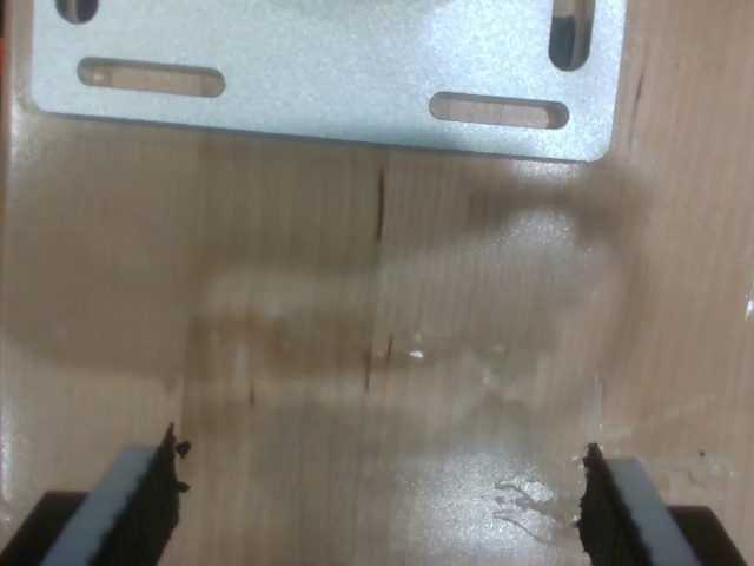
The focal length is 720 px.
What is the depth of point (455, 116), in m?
0.163
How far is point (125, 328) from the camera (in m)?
0.170
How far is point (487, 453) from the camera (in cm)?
17.9
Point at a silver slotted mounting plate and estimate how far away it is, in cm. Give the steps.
Pixel: (318, 83)
Edge pixels: (30, 80), (617, 80)
Apparent size = 617 - 30 = 587 px
Physical size ≈ 12.8 cm
Depth = focal length × physical size / apparent size = 720 × 12.8 / 587 = 15.7 cm
